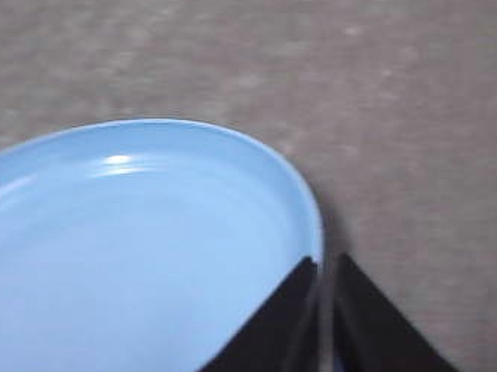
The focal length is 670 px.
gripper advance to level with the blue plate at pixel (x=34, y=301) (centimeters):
13
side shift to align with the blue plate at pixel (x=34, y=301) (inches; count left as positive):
5
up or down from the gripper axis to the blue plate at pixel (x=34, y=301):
down
